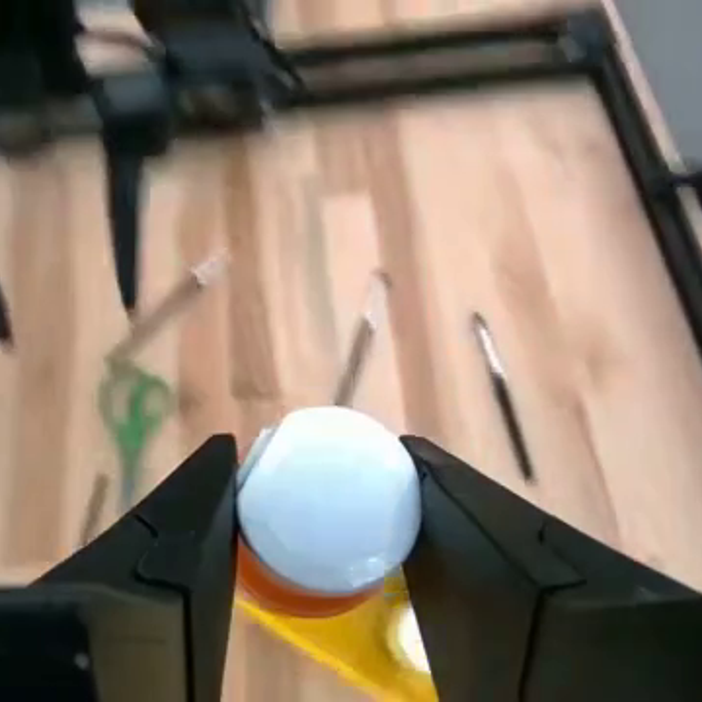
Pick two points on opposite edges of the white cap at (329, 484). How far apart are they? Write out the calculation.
Physical size ≈ 2.6 cm
Endpoints: (329, 406), (329, 593)
Apparent size = 593 − 406 = 187 px
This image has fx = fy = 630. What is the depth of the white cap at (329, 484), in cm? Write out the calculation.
Depth = focal length × physical size ÷ apparent size = 630 × 2.6 ÷ 187 = 8.8 cm
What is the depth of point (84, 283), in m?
0.55
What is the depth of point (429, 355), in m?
0.50
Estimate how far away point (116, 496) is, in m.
0.47
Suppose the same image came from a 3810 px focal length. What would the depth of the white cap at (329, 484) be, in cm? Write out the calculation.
Depth = focal length × physical size ÷ apparent size = 3810 × 2.6 ÷ 187 = 53.0 cm
